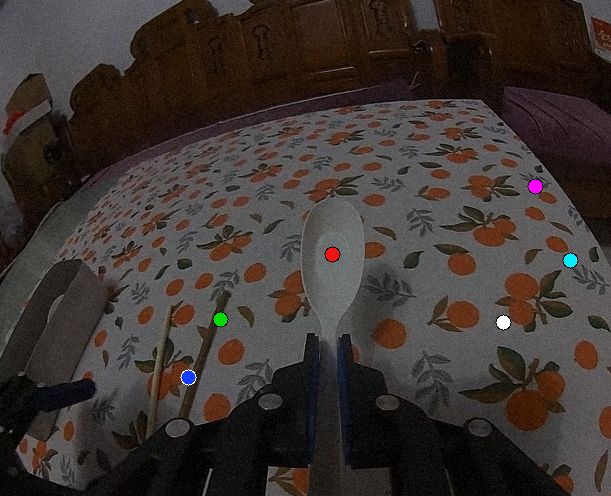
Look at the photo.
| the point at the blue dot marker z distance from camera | 7 inches |
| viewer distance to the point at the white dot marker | 6 inches |
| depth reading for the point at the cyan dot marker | 6 inches |
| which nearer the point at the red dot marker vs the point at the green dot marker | the point at the red dot marker |
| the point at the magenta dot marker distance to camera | 9 inches |
